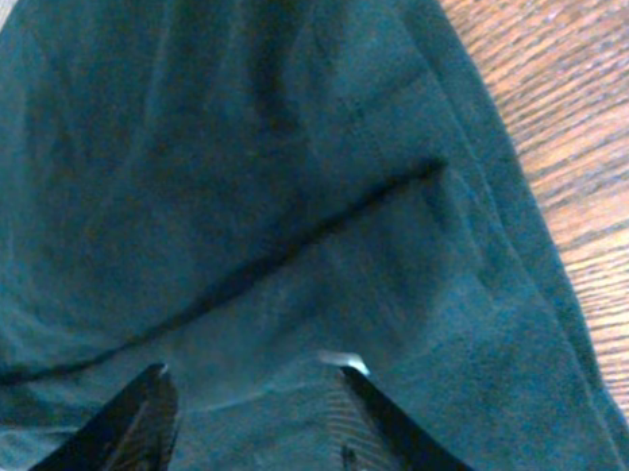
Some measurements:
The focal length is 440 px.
gap fingertips the green cloth @ <222, 193> = 8.6 centimeters.
